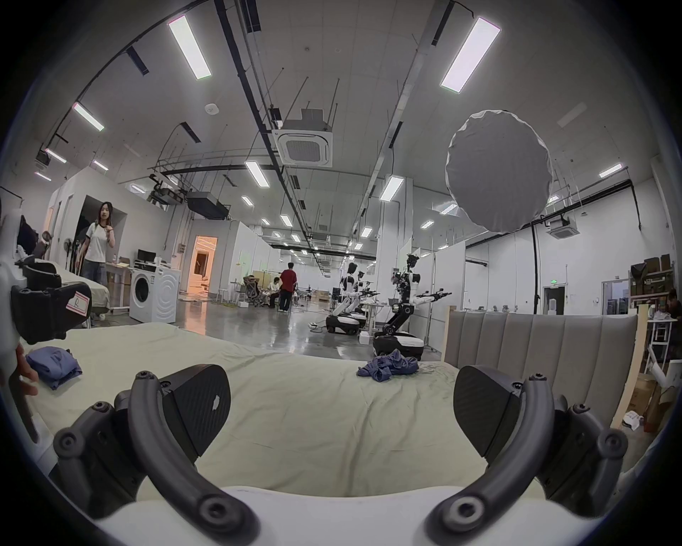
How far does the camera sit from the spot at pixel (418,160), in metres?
~5.68 m
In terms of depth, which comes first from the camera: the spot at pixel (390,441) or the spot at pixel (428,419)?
the spot at pixel (390,441)
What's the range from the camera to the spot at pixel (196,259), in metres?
~7.06 m
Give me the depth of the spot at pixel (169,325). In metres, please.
~0.99 m
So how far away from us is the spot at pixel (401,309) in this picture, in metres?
~2.79 m
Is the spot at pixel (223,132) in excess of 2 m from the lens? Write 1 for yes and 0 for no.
1
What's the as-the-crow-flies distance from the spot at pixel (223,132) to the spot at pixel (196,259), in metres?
~5.11 m
